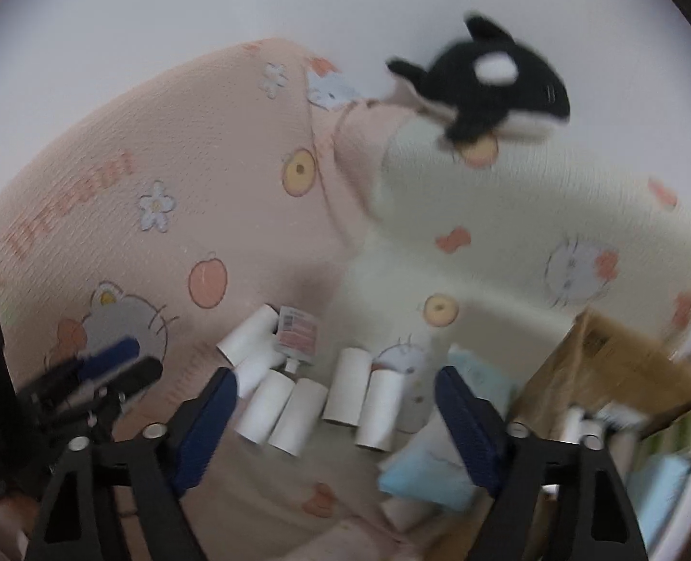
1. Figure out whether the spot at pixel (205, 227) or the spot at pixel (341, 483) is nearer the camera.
the spot at pixel (341, 483)
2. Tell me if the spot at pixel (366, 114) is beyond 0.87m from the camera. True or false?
false
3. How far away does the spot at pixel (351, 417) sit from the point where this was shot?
0.329m
